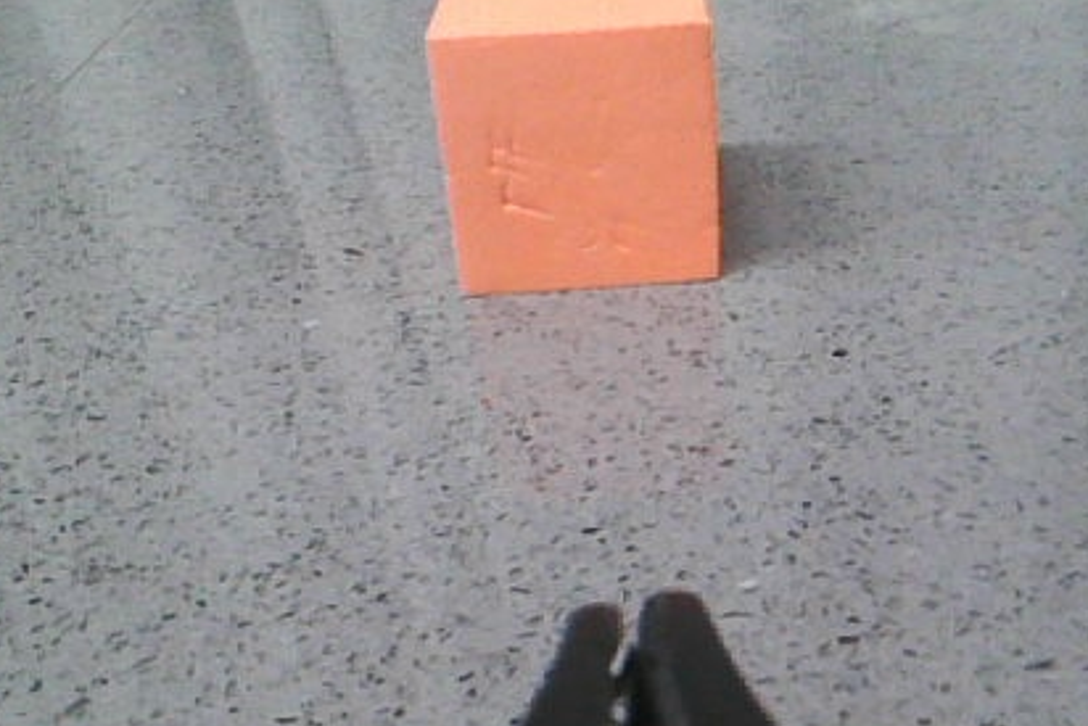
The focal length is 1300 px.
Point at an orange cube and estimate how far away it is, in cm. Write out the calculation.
Position in the image: (571, 59)
Edges: (440, 127), (714, 112)
Size in the image = √((714 - 440)² + (127 - 112)²) = 274 px
Actual size ≈ 5.9 cm
Distance from the camera = focal length × actual size / size in the image = 1300 × 5.9 / 274 = 28.0 cm
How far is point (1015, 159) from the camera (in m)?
0.342
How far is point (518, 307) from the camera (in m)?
0.294
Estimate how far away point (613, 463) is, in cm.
24.2
